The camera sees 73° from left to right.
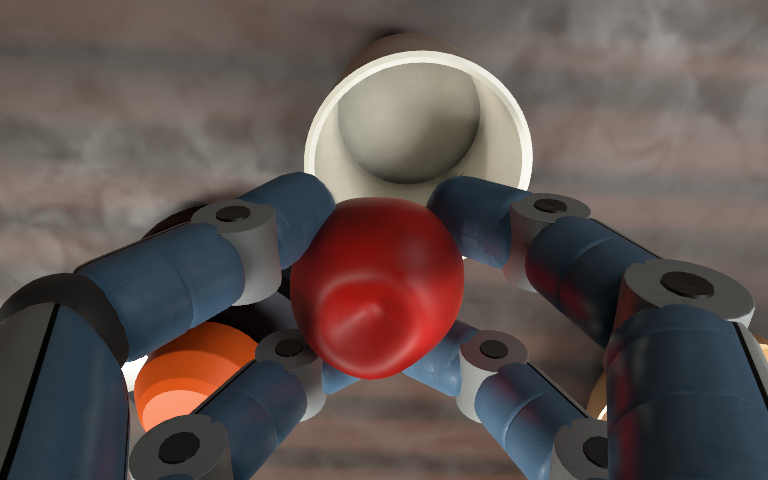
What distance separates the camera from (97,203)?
31.6 centimetres

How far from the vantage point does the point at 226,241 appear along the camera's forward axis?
96 mm

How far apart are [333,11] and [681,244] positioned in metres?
0.251

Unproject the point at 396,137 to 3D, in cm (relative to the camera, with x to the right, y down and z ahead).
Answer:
(0.7, -5.7, 29.2)

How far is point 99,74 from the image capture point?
283 millimetres

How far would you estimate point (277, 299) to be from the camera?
0.920ft

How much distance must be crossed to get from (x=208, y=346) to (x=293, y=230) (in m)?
0.177

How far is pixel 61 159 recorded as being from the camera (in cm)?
30.4

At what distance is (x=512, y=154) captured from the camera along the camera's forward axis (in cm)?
22.0

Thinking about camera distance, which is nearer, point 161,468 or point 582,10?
point 161,468

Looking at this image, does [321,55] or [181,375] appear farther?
[321,55]

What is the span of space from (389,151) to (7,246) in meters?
0.248

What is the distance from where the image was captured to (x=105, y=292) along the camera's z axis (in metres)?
0.080

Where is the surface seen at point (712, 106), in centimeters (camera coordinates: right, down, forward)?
(18.2, -7.4, 29.0)

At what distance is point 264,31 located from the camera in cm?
27.3

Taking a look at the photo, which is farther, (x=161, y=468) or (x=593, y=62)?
(x=593, y=62)

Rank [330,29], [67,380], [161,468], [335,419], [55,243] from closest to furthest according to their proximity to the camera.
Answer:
[67,380] → [161,468] → [330,29] → [55,243] → [335,419]

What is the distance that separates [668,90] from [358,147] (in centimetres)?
17.3

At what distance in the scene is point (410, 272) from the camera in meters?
0.103

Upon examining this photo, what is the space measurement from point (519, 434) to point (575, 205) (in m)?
0.048

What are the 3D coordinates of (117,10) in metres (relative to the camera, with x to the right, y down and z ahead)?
(-0.137, -0.118, 0.269)

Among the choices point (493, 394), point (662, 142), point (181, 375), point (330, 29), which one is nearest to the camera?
point (493, 394)
